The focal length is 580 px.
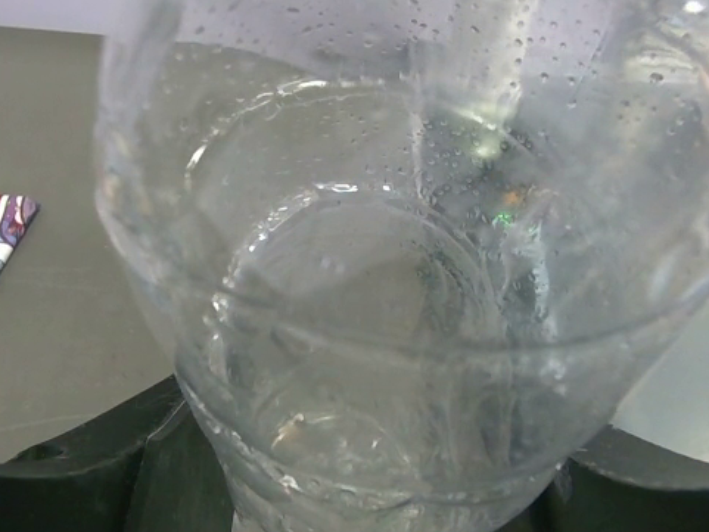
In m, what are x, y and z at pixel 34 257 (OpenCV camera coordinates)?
(-0.299, -0.008, 0.531)

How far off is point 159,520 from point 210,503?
2.7cm

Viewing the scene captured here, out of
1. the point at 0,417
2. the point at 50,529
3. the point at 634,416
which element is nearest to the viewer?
the point at 50,529

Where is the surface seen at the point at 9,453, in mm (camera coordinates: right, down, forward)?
(-258, 140, 422)

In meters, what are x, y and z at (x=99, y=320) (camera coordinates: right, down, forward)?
(-0.223, 0.048, 0.498)

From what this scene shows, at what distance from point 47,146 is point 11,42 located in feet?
0.72

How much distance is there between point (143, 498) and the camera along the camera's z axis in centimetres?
7.6

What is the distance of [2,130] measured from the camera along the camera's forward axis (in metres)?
0.63

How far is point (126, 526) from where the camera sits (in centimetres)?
7.1

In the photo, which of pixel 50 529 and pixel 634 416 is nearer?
pixel 50 529

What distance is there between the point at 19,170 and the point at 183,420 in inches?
24.07

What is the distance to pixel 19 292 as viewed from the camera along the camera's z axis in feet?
1.67

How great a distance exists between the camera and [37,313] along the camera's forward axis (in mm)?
497

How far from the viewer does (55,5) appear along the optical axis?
29.99 inches

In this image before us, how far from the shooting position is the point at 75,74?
704 millimetres

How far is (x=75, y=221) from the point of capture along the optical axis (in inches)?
22.15

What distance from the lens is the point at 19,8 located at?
76.8 centimetres

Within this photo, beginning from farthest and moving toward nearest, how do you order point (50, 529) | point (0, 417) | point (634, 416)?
point (634, 416) → point (0, 417) → point (50, 529)

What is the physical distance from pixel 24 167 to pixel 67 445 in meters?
0.62

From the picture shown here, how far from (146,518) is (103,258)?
1.666ft

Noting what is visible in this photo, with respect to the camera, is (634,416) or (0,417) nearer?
(0,417)

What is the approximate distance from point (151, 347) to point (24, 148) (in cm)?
30.0
